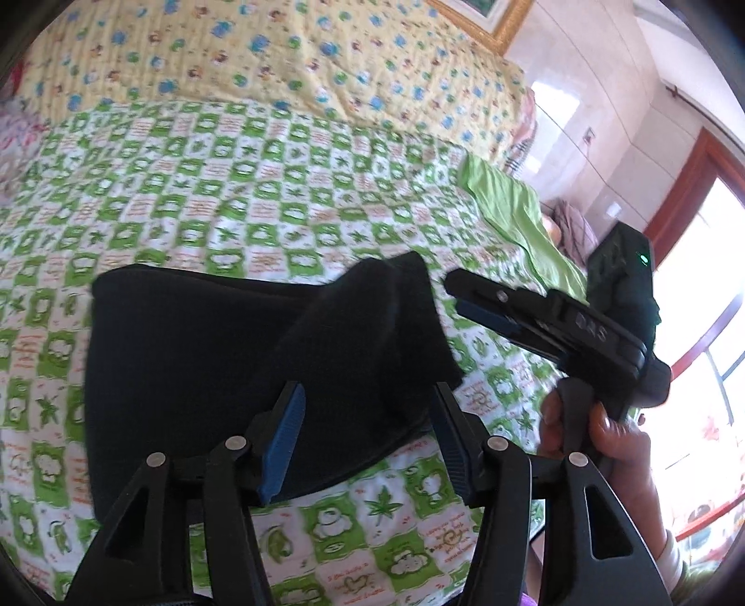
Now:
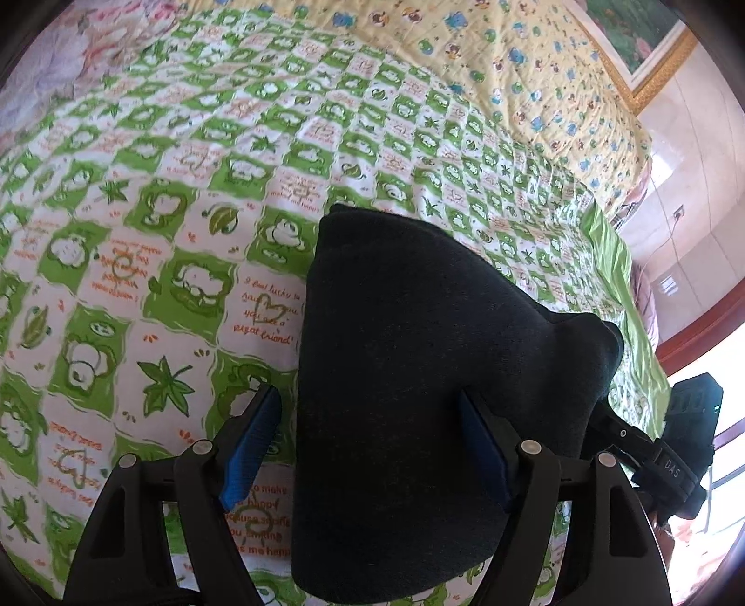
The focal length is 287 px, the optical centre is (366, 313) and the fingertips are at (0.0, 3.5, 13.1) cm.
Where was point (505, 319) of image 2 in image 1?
[205, 320]
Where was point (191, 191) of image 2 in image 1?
[54, 291]
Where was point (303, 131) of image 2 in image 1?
[125, 213]
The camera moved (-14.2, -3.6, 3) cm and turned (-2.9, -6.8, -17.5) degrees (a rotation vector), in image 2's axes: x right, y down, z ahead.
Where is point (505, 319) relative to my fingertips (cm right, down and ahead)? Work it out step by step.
Match in image 1: (205, 320)
Lens distortion: too large to triangulate
Estimated depth ≈ 12.5 cm
Right of the camera ≈ 6.7 cm
Down from the camera ≈ 0.3 cm
From the fingertips = (right, down, depth) − fingertips = (6.7, 0.3, 12.5) − (0.0, 3.5, 13.1) = (6.7, -3.2, -0.6) cm
Between the fingers? no
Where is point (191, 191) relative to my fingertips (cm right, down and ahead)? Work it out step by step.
Match in image 1: (54, 291)
Lens distortion: too large to triangulate
Estimated depth ≈ 13.9 cm
Right of the camera ≈ -10.6 cm
Down from the camera ≈ -7.4 cm
From the fingertips = (right, down, depth) − fingertips = (-10.6, -7.4, 13.9) − (0.0, 3.5, 13.1) = (-10.6, -10.9, 0.8) cm
Between the fingers? no
